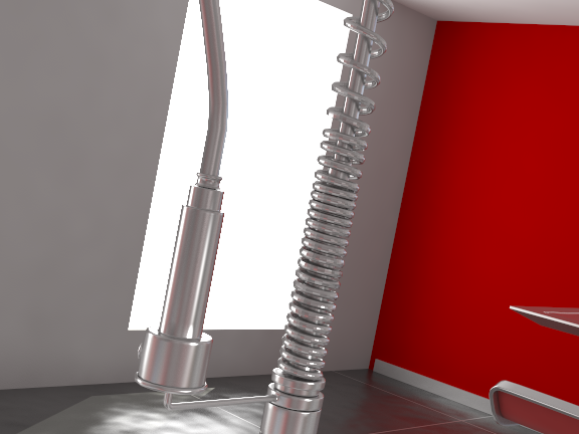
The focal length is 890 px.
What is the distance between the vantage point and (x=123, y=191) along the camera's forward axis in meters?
4.79

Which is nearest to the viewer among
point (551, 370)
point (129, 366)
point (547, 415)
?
point (547, 415)

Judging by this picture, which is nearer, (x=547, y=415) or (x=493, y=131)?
(x=547, y=415)

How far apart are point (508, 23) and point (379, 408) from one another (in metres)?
2.73

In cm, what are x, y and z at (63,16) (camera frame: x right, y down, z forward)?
(-108, -97, 438)

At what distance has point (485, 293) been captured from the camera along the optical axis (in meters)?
5.93

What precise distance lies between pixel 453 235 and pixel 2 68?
3234 millimetres

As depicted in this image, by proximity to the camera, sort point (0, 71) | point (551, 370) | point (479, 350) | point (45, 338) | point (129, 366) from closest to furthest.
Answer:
point (0, 71) → point (45, 338) → point (129, 366) → point (551, 370) → point (479, 350)

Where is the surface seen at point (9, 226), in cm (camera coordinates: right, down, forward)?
(-134, 5, 437)

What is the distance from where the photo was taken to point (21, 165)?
437cm

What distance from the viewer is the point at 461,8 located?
5856mm

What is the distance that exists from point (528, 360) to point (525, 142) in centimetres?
143

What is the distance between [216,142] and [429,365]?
5.83 meters

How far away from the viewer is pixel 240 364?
5.62 meters

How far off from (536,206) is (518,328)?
2.64 ft

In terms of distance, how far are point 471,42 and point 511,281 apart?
171 cm

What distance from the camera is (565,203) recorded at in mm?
5581

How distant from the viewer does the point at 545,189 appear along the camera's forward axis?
569 cm

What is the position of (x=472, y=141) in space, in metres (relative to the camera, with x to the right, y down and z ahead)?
(1.27, -0.53, 6.11)

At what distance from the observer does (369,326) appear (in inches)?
255

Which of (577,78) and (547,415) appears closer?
(547,415)

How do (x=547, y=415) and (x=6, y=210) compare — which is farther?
(x=6, y=210)

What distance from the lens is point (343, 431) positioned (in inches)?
189
